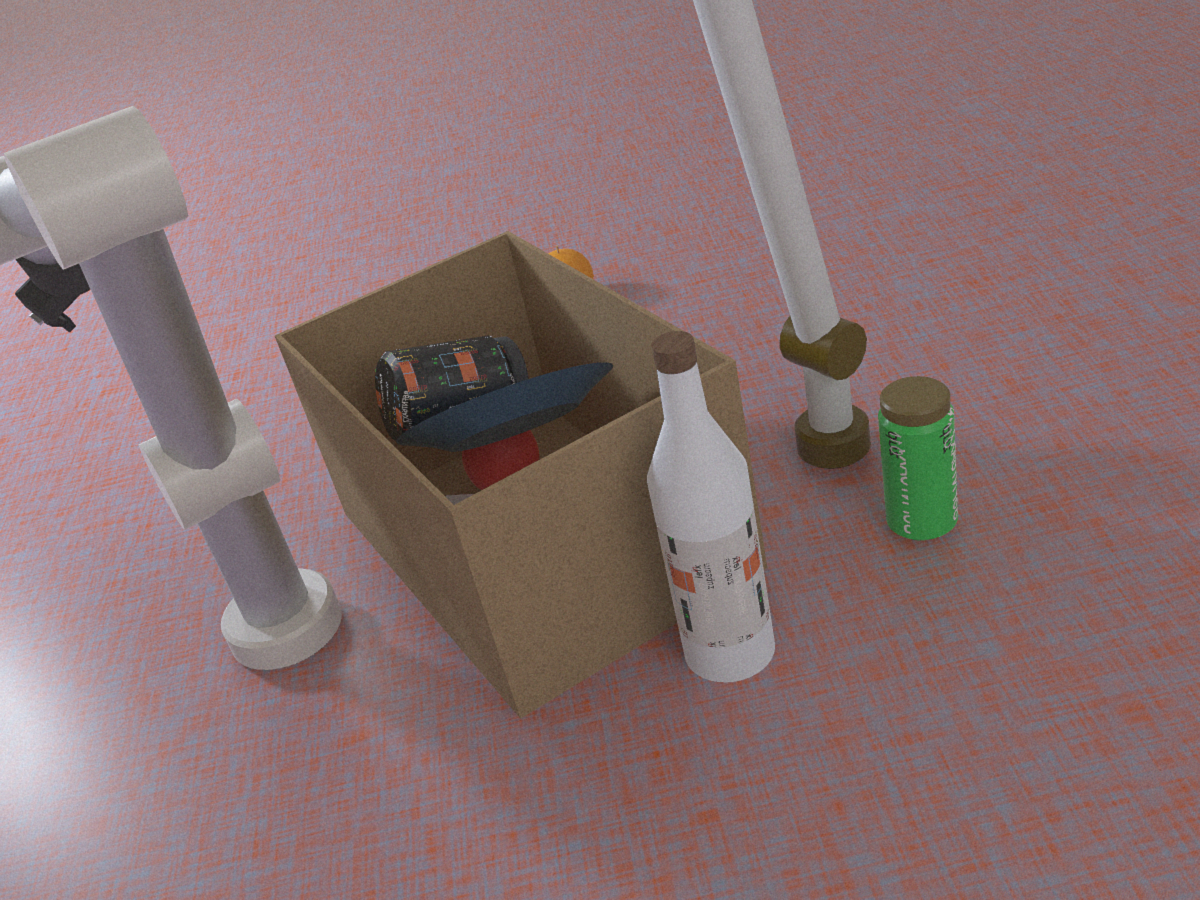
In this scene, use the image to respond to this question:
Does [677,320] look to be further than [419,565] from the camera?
Yes

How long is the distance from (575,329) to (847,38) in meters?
1.222

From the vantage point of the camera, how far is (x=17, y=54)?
3.331 meters

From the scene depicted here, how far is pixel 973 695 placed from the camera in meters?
0.950

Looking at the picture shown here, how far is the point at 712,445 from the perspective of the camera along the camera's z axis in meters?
0.899

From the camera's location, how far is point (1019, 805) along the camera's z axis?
86.4 cm

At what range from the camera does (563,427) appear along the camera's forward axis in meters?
1.354

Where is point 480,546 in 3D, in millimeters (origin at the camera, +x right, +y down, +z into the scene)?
(-89, 72, 925)

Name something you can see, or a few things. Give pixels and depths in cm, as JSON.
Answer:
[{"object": "bottle", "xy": [707, 527], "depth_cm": 91.7}]

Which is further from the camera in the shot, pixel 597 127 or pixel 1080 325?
pixel 597 127

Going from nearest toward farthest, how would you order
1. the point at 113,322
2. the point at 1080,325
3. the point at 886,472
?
the point at 113,322, the point at 886,472, the point at 1080,325

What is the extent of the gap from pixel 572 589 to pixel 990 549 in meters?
0.369

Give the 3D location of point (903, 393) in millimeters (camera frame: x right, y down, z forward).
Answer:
(255, -47, 1046)

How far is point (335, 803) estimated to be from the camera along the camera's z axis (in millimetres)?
986

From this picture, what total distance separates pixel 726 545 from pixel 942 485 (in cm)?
24.2

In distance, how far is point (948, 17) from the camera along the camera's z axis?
2.171 m

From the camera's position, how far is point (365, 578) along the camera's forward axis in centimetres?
121.1

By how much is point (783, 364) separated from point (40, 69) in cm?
254.8
